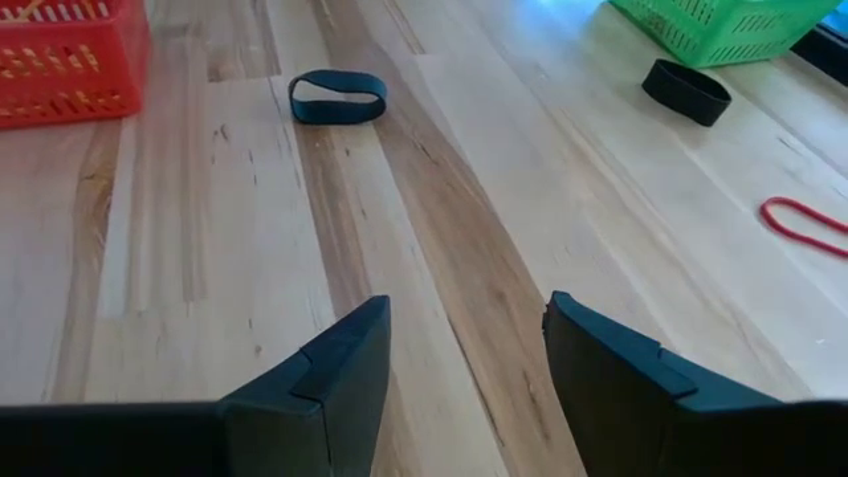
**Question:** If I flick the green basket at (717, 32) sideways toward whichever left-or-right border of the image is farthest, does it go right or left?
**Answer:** left

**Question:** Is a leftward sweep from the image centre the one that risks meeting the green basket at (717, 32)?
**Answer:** no

